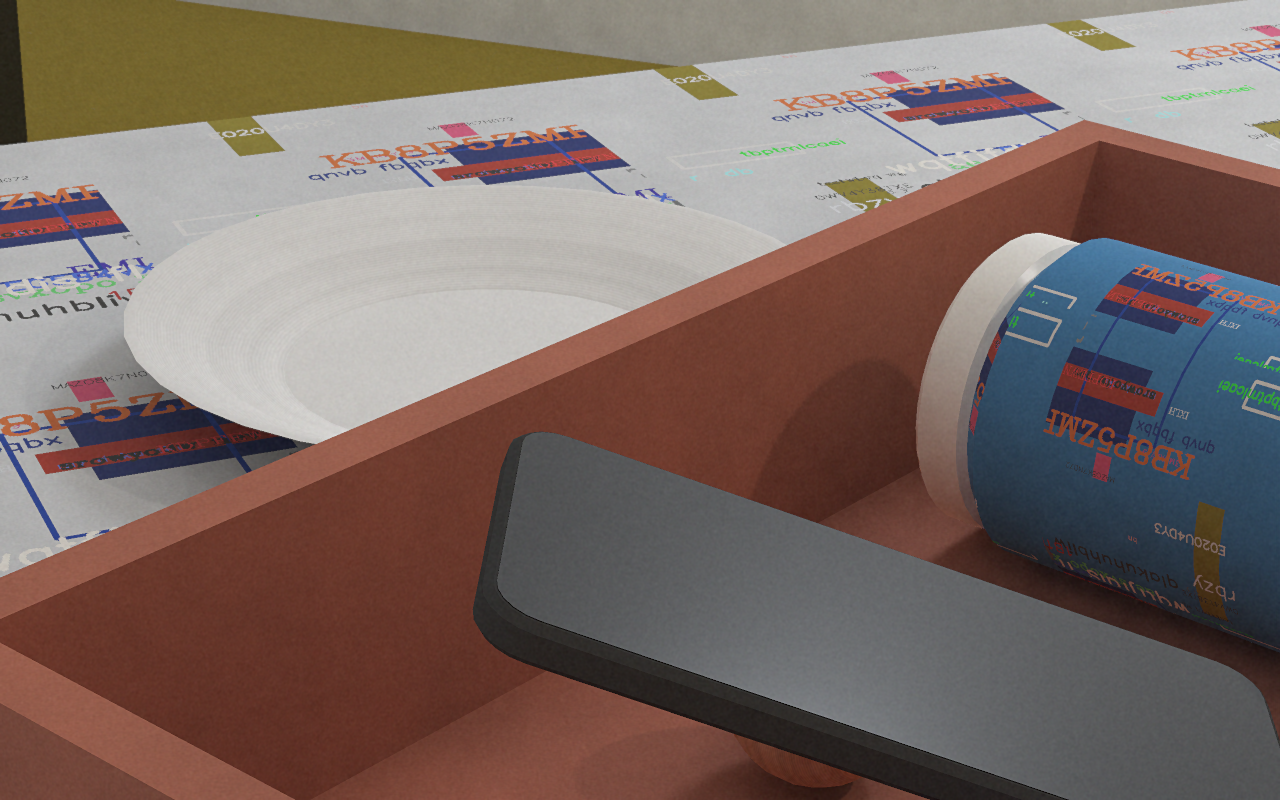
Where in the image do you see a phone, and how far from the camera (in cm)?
(847, 644), 47.3 cm

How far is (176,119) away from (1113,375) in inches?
116.06

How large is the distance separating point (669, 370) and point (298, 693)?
0.121 meters

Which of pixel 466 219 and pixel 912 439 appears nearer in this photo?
pixel 912 439

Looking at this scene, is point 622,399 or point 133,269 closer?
point 622,399

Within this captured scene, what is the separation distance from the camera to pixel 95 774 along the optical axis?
1.468 ft

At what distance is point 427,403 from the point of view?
0.577 m

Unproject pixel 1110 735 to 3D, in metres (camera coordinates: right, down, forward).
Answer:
(0.083, 0.059, 0.478)

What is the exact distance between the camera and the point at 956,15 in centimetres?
353.2

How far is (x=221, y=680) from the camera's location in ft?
1.760

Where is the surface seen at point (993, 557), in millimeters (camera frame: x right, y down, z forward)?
(87, 39, 673)

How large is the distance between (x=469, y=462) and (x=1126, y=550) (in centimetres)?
15.4

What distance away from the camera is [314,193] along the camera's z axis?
3.003 ft

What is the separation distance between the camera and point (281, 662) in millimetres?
548

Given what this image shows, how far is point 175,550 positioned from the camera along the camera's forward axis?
1.694ft

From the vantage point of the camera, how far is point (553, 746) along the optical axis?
0.588m

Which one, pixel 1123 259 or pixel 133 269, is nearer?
pixel 1123 259

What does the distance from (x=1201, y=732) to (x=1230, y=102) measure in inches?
22.59
